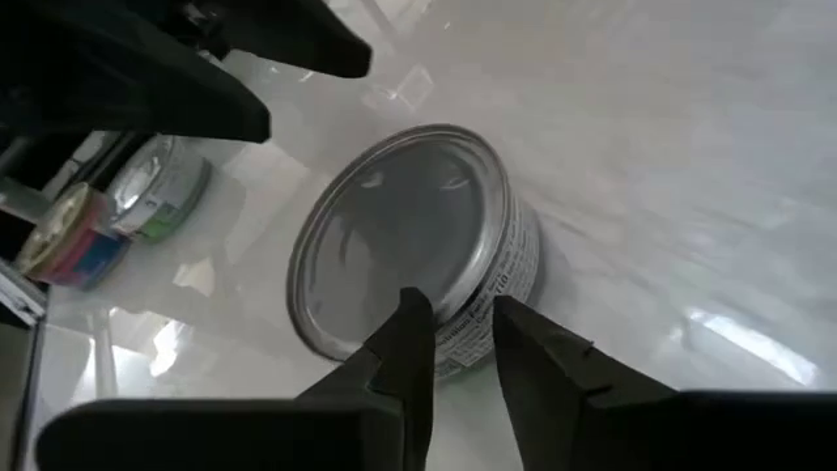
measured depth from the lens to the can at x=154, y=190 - 30 centimetres.
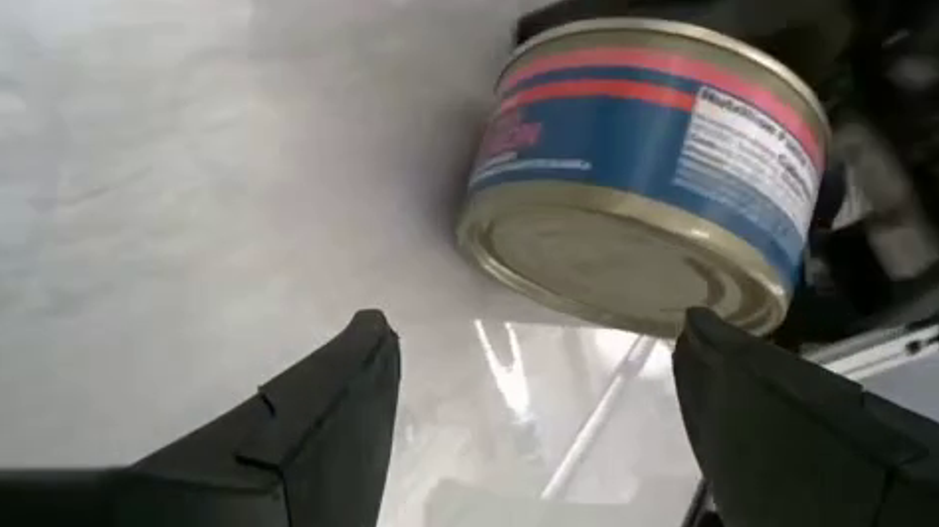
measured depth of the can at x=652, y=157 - 13 centimetres.
